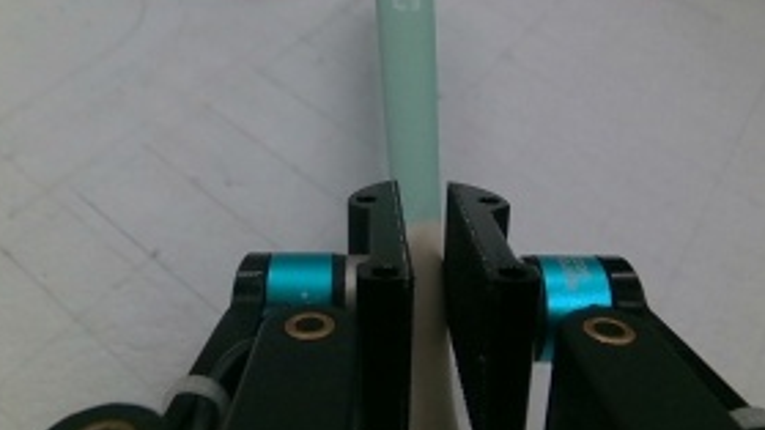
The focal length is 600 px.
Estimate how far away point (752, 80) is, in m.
0.198
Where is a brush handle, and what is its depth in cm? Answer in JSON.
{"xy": [407, 31], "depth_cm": 15.6}
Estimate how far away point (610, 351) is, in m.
0.066
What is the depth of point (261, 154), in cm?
15.0
